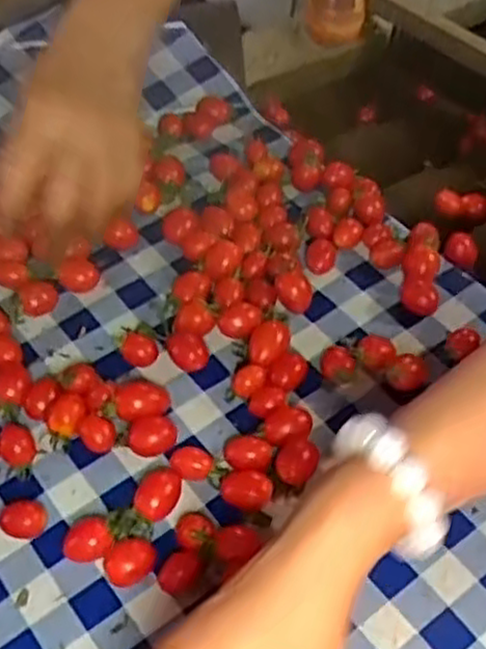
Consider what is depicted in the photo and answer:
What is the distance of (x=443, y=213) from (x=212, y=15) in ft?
0.904

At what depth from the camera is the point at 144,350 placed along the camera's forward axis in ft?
1.840

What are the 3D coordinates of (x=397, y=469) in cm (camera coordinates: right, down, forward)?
(6.2, 5.8, 29.7)

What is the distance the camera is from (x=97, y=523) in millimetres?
469

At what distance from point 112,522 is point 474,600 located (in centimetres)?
22.5

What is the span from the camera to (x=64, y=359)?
0.578 metres

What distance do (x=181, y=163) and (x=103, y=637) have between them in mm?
418

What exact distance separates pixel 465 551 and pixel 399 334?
0.587ft

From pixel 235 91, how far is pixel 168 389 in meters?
0.338

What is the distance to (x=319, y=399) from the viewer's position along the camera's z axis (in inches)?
20.88

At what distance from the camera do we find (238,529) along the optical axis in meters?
0.455

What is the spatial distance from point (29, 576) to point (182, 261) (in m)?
0.270

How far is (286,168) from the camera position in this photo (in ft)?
2.279

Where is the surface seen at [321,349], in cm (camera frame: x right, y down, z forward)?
(5.8, 1.9, 56.0)

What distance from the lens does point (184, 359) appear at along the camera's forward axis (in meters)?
0.553

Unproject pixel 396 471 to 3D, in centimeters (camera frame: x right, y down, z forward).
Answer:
(6.1, 5.9, 29.7)

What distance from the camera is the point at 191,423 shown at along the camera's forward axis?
53.5cm

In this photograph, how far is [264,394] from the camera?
0.522m

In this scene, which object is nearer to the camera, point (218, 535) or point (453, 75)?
point (218, 535)
